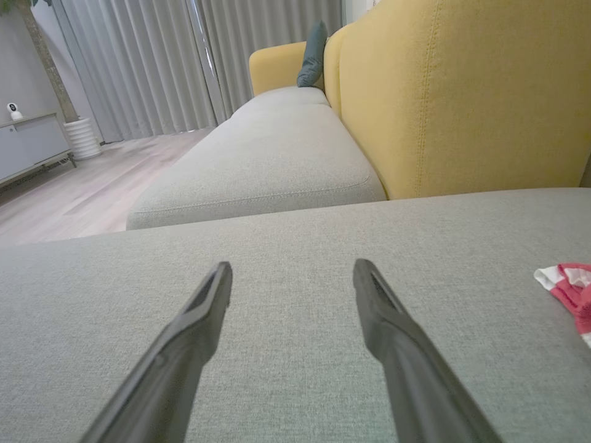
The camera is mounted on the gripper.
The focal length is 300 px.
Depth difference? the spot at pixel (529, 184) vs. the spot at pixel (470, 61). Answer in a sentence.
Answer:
Relative to the camera, the spot at pixel (529, 184) is deeper than the spot at pixel (470, 61) by 7 centimeters.
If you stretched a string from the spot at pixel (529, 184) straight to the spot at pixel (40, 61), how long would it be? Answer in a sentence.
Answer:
As the crow flies, the spot at pixel (529, 184) to the spot at pixel (40, 61) is 395 centimeters.
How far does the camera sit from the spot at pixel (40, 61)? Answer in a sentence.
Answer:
Relative to the camera, the spot at pixel (40, 61) sits at a depth of 286 centimeters.
